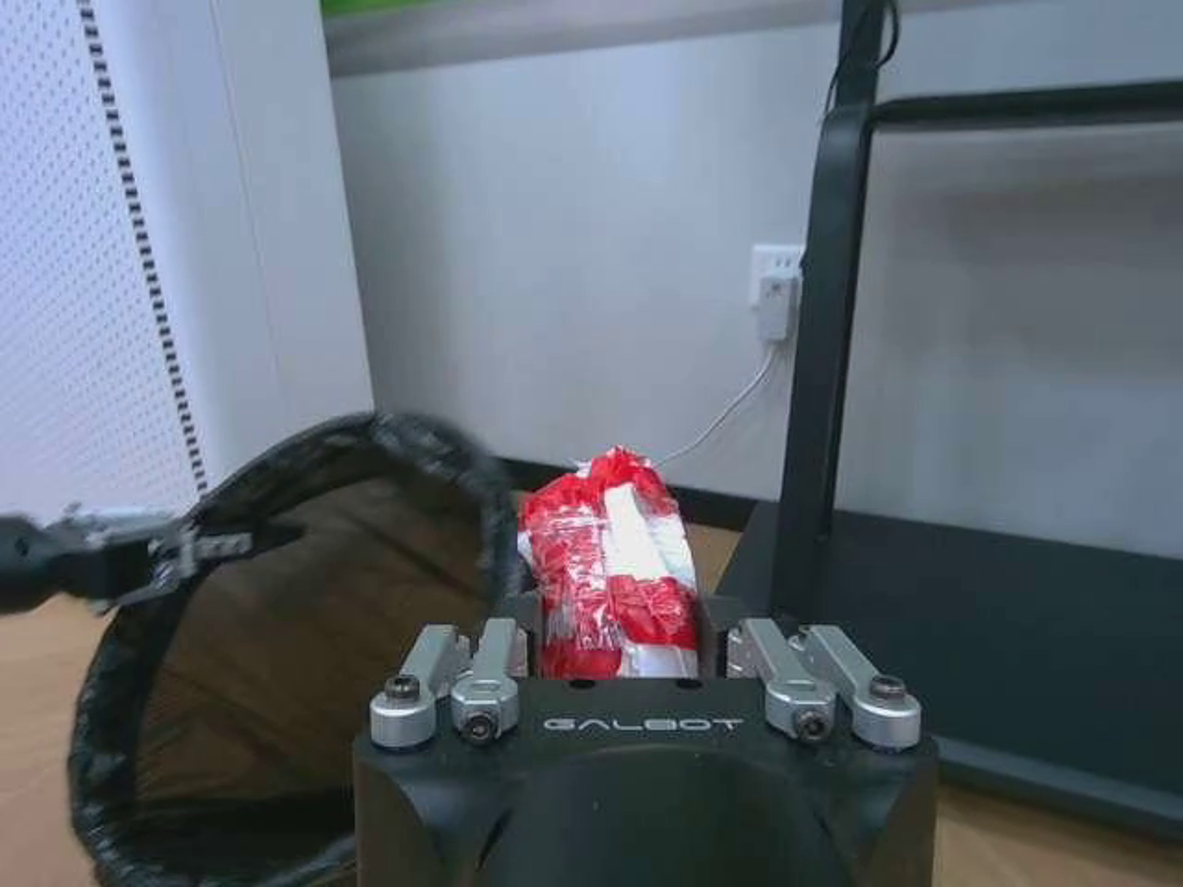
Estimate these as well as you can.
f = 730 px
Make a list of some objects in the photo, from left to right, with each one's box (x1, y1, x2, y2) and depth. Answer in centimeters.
1. white pegboard rack: [0, 0, 372, 519]; 75.9 cm
2. white wall socket: [747, 244, 804, 309]; 97.2 cm
3. white power plug: [749, 244, 804, 344]; 96.6 cm
4. black metal shelf: [871, 81, 1183, 131]; 53.5 cm

